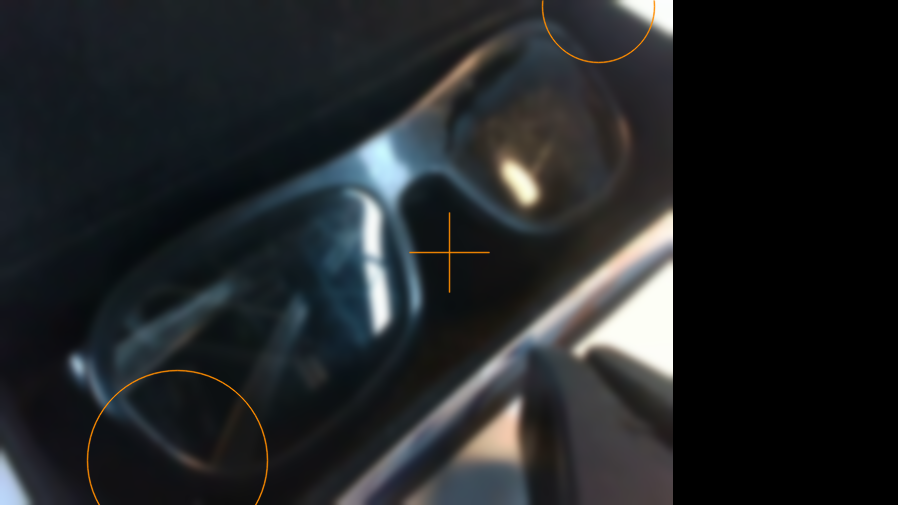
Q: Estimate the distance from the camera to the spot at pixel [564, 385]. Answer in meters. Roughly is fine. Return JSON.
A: {"value_m": 0.10}
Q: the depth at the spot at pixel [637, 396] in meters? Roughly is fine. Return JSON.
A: {"value_m": 0.09}
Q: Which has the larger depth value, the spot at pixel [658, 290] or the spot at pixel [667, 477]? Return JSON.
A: {"value": "spot at pixel [658, 290]"}
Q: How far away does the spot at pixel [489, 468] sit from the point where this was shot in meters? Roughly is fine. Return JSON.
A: {"value_m": 0.14}
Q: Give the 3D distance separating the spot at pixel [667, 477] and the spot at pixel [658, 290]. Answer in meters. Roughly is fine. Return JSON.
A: {"value_m": 0.10}
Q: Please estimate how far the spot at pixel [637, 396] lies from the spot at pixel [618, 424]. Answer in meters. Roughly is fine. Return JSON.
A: {"value_m": 0.01}
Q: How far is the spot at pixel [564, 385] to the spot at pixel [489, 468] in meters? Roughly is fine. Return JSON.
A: {"value_m": 0.05}
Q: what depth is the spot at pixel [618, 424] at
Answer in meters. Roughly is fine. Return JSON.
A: {"value_m": 0.08}
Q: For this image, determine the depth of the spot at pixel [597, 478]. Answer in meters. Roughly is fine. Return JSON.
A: {"value_m": 0.07}
